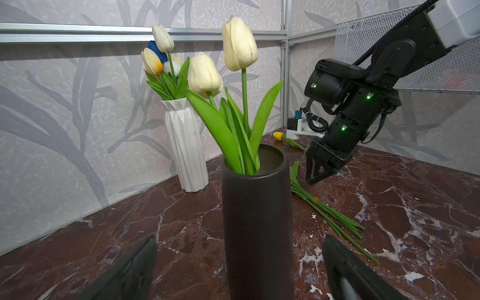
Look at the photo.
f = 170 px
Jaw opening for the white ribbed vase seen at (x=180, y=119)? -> Somewhere near 2.9 in.
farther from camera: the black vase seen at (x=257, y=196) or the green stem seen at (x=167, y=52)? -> The green stem, by depth.
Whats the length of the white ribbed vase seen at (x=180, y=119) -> Around 9.3 in long.
